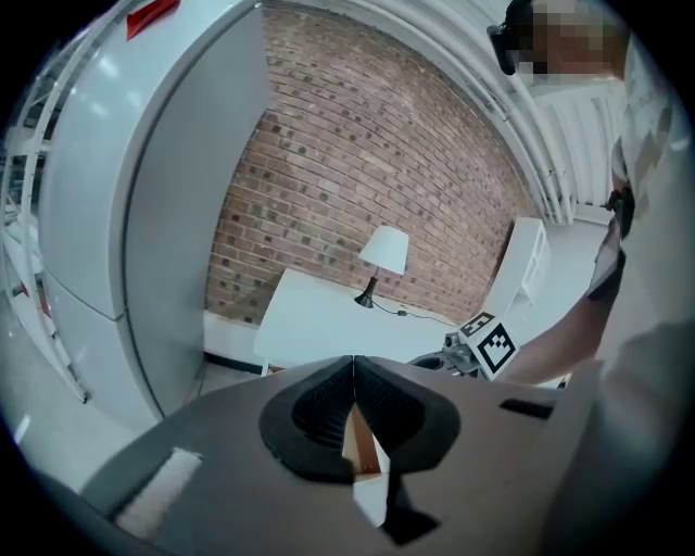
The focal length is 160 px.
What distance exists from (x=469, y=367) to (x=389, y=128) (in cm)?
110.4

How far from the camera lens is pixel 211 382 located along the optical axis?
2.219ft

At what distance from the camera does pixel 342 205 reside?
809 mm

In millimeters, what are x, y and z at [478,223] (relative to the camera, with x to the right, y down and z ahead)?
(1047, -425, 1102)

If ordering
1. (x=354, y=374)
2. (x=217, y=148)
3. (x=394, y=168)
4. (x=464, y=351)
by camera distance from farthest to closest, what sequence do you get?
(x=394, y=168), (x=217, y=148), (x=464, y=351), (x=354, y=374)

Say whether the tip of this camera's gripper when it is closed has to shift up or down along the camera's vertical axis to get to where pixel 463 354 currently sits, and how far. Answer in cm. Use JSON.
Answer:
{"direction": "down", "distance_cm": 5.8}

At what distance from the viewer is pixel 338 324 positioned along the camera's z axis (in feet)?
1.69

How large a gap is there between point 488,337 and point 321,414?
0.21 metres

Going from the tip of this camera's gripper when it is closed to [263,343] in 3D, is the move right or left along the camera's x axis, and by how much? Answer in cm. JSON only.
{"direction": "left", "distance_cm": 18.3}

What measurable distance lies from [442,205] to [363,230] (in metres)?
0.59

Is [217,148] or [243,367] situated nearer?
[217,148]

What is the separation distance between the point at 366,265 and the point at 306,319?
1.848 ft

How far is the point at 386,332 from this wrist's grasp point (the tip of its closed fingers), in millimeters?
516

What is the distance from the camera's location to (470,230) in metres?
1.10

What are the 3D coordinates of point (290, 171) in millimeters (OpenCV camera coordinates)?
(-282, -503, 689)

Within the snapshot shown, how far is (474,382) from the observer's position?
0.05 m

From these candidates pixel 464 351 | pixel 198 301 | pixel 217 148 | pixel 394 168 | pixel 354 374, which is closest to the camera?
pixel 354 374

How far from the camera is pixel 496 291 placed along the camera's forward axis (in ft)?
4.07

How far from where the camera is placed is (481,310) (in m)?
1.34

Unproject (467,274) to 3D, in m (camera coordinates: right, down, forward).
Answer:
(1.007, -0.010, 1.227)

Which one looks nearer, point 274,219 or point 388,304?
point 274,219

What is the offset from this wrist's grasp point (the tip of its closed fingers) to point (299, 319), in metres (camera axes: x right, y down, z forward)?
(-0.149, 0.072, 0.334)

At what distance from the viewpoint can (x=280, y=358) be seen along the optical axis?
11.31 inches

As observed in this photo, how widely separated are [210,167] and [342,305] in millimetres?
713

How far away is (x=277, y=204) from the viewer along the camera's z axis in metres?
0.72

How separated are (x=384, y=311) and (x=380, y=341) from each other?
0.988 feet
